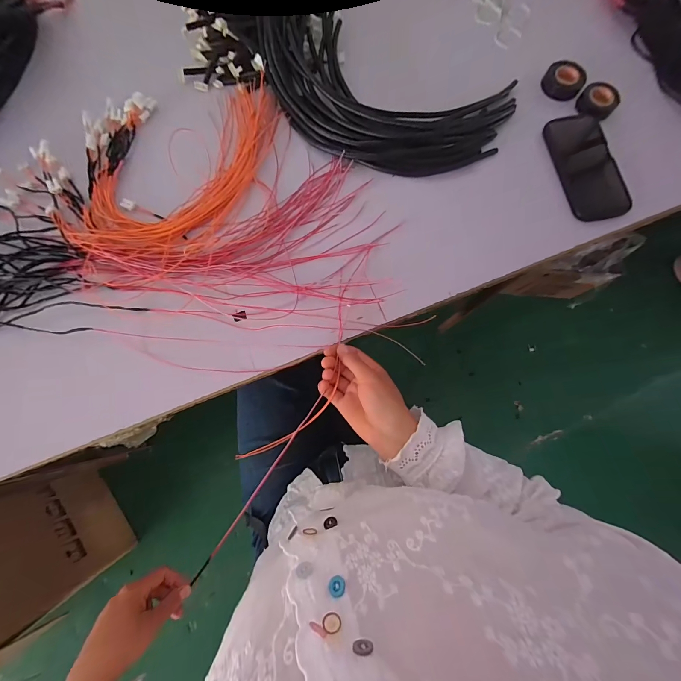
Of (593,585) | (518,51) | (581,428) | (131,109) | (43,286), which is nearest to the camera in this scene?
(593,585)

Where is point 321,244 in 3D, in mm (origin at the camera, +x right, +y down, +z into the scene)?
(-27, -138, 444)

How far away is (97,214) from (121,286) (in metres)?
0.119

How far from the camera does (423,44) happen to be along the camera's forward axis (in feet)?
1.867

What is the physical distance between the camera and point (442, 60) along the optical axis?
1.849ft

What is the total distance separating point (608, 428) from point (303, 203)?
175.4 cm

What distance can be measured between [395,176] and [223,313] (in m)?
0.324

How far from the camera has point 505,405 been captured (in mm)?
1199

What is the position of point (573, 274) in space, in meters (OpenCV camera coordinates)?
(0.832, -0.236, 1.104)

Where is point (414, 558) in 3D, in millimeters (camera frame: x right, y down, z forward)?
(54, 158, 225)

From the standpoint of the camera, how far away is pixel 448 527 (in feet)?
0.770

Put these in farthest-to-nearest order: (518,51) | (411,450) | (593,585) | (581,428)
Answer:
(581,428)
(518,51)
(411,450)
(593,585)

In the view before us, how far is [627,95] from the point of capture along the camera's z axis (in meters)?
0.535

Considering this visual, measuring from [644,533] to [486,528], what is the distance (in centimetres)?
196.3

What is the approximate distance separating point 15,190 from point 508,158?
729 millimetres

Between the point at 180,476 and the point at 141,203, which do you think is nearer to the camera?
the point at 141,203

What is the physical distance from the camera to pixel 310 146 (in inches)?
18.75

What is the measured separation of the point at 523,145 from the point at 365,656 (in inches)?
24.61

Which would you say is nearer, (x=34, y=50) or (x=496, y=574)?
(x=496, y=574)

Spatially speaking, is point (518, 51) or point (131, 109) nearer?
point (131, 109)

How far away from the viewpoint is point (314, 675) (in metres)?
0.172

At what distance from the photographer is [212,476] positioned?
1275mm

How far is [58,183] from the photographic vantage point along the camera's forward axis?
1.468 feet
